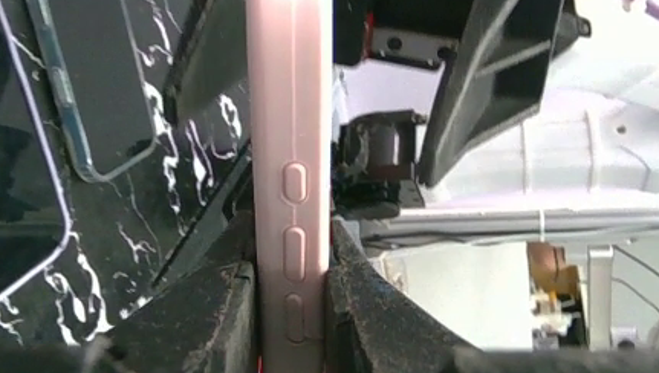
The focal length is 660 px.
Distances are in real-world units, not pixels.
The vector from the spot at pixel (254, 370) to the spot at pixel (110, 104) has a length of 29.7 cm.
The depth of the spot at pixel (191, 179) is 48.4 cm.
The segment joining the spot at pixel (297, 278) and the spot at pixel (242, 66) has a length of 13.8 cm.
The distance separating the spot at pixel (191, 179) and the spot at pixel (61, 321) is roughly 16.4 cm.
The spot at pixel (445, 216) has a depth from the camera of 90.1 cm.
